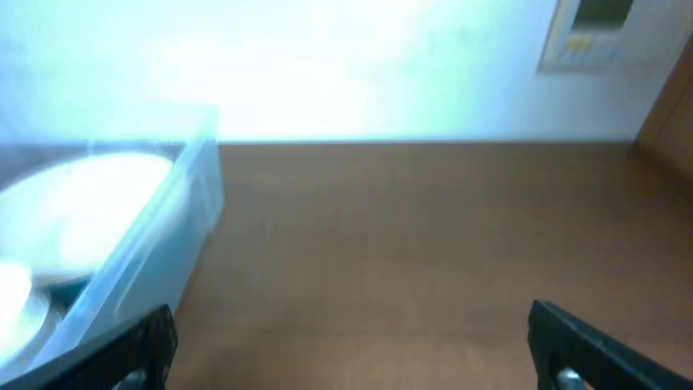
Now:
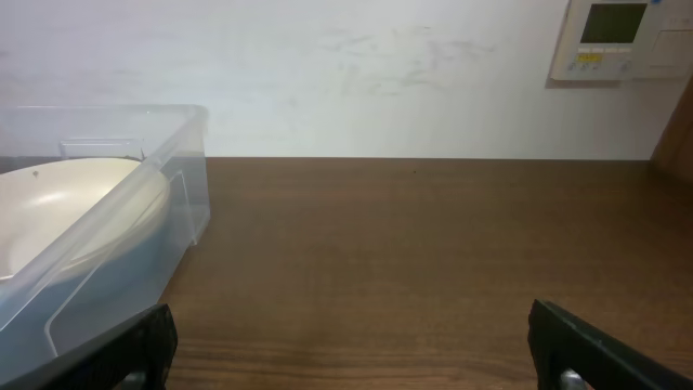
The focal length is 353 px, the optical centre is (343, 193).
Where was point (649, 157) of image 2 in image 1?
[634, 136]
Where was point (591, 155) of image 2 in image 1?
[580, 136]
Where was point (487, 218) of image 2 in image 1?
[476, 201]
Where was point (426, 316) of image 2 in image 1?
[415, 292]
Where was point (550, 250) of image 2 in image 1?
[529, 231]
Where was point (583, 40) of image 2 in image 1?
[573, 27]
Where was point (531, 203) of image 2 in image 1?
[517, 185]
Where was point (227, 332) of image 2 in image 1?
[248, 307]
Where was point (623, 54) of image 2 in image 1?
[611, 40]
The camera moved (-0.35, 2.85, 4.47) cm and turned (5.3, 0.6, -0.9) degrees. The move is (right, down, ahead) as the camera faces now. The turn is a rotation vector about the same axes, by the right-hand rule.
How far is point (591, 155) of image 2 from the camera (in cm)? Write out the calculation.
Match in image 1: (580, 136)
Lens distortion: small
Without the rotation = (580, 136) rotated by (-5.3, -0.6, 0.9) degrees = (573, 173)
Shift in x = 573 - 591 = -18 px
Pixels from centre = 573 - 343 = 230 px
Depth = (focal length * move right - pixels from centre * move ahead) / shift = (353 * (-0.35) - 230 * 4.47) / (-18) = (-123.55 - 1028.1) / (-18) = -1151.65 / (-18) = 64.0 cm
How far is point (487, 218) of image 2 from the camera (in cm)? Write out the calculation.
Match in image 1: (476, 201)
Lens distortion: small
Without the rotation = (476, 201) rotated by (-5.3, -0.6, 0.9) degrees = (472, 236)
Shift in y = 236 - 218 = 18 px
Pixels from centre = 236 - 193 = 43 px
Depth = (focal length * move down - pixels from centre * move ahead) / shift = (353 * 2.85 - 43 * 4.47) / 18 = (1006.05 - 192.21) / 18 = 813.84 / 18 = 45.2 cm
